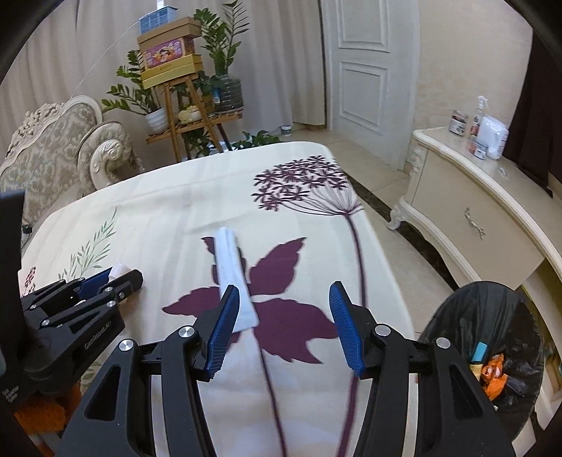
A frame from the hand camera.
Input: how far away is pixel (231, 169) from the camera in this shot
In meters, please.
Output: 0.287 meters, roughly.
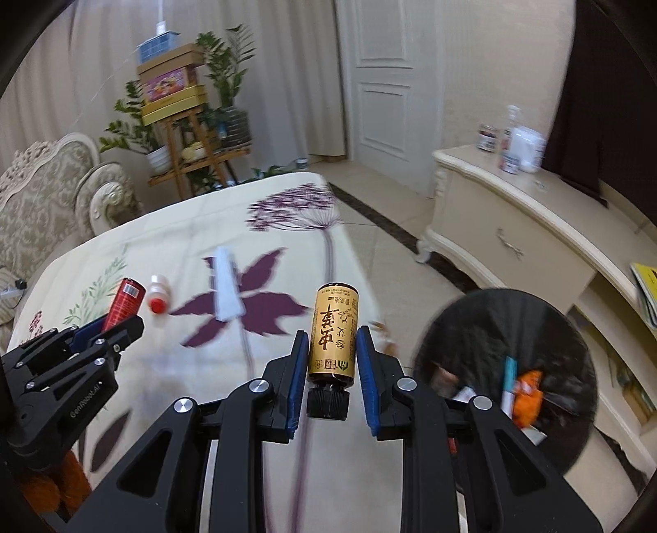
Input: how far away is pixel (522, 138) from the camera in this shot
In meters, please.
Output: 0.575 meters, roughly.
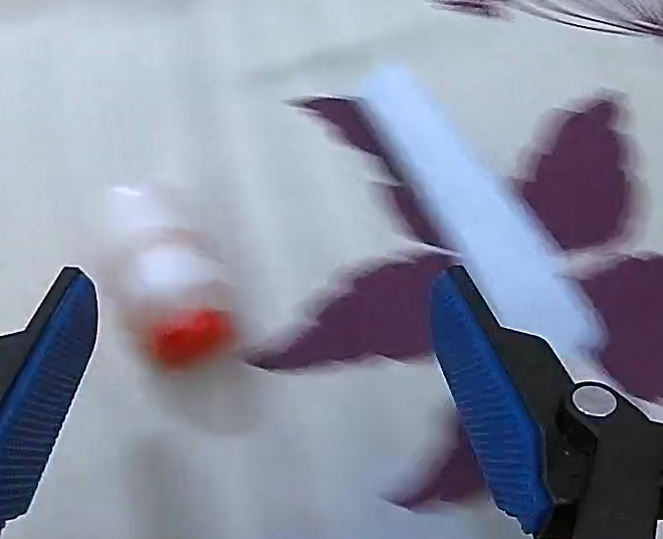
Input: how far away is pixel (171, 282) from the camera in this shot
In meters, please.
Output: 0.128 meters, roughly.
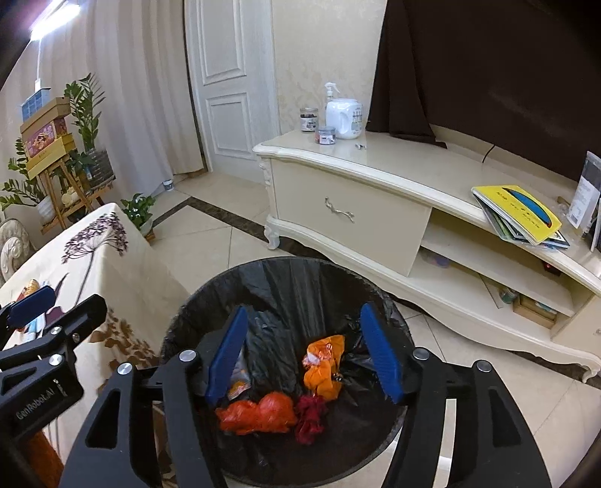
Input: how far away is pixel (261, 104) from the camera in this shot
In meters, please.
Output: 1.260 meters, roughly.
